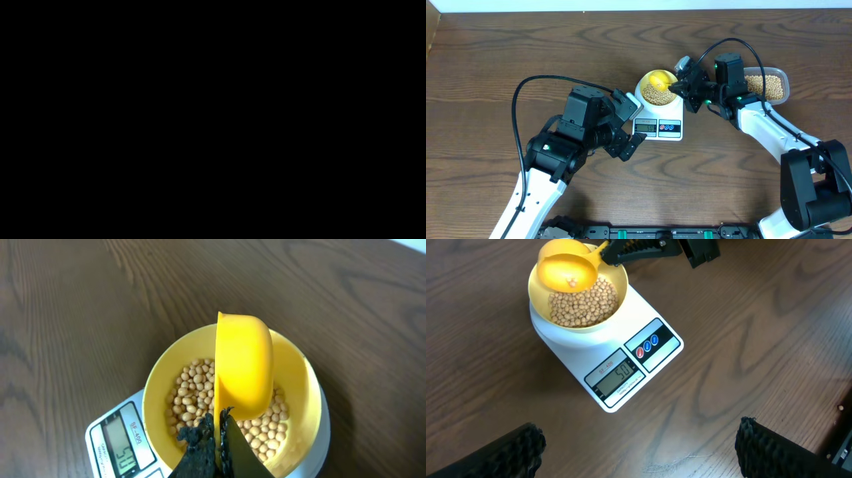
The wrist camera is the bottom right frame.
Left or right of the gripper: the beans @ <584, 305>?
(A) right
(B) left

(B) left

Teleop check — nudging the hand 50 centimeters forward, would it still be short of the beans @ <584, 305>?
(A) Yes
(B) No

(B) No

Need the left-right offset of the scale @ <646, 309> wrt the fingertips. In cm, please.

Right 0.8 centimeters.

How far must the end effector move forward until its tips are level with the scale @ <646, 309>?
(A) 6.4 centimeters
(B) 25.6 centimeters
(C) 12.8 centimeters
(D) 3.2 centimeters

(B) 25.6 centimeters

